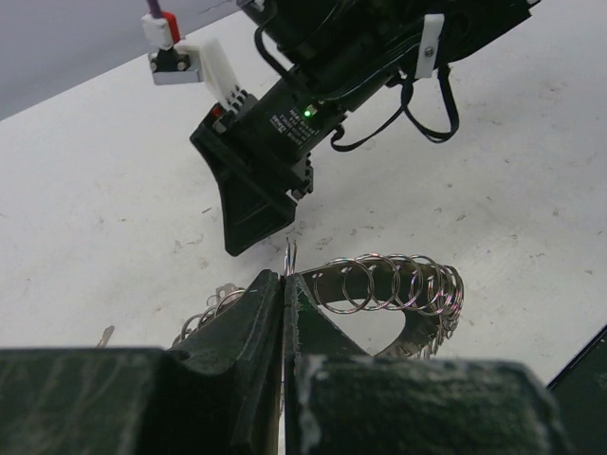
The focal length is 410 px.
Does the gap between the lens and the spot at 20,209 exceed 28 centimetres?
Yep
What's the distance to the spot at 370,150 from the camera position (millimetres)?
499
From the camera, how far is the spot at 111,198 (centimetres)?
48.8
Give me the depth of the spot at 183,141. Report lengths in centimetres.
53.6
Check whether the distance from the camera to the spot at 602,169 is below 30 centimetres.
Nope
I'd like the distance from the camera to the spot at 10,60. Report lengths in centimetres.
59.0
